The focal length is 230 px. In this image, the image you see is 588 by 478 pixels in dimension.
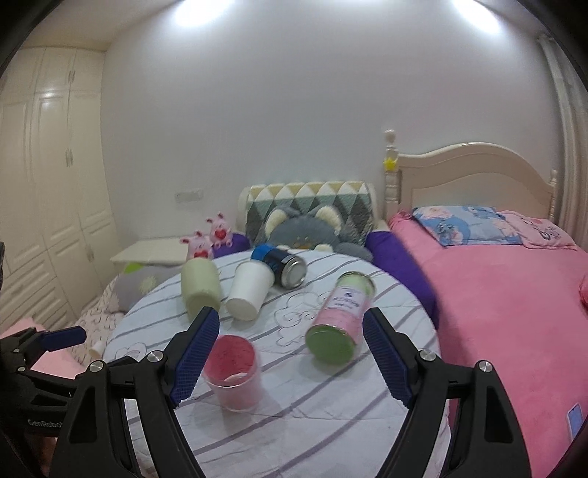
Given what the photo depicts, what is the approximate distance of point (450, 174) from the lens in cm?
104.2

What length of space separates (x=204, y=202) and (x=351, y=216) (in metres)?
0.943

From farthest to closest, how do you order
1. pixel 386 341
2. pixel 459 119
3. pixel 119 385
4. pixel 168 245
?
pixel 168 245
pixel 459 119
pixel 386 341
pixel 119 385

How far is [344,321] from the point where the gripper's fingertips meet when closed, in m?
0.136

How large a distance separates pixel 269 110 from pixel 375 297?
1190mm

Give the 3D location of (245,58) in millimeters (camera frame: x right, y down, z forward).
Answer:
(-268, -1164, 980)

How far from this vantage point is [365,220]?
107.7 centimetres

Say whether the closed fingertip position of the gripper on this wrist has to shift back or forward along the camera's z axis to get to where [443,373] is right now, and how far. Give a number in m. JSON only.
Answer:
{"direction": "back", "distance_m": 0.068}

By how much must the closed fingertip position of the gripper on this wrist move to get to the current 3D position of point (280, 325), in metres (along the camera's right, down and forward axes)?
(-0.016, 0.076, 0.207)

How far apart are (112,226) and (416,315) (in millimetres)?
2241

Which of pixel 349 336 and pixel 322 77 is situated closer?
pixel 349 336

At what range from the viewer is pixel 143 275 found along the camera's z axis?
109.2cm

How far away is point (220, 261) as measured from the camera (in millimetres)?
558

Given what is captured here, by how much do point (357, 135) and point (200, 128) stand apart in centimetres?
95.7

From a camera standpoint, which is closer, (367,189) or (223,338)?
(223,338)

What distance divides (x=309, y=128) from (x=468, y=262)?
1040 mm

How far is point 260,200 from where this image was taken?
1.175m

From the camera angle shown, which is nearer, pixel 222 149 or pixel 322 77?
pixel 322 77

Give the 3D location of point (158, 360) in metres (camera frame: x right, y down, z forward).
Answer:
(-0.051, 0.042, 0.070)

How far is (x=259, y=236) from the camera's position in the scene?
1.146 m

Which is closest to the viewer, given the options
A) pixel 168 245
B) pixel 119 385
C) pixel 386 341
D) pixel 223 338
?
pixel 119 385

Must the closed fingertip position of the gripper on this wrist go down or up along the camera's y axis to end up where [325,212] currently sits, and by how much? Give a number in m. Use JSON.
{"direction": "up", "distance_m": 0.219}

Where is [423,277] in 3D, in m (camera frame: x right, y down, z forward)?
(0.454, 0.086, 0.672)

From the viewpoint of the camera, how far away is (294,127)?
1.140 metres

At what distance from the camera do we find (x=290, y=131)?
3.787 ft

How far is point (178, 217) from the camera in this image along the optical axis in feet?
4.920

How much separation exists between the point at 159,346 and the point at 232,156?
1.225 m
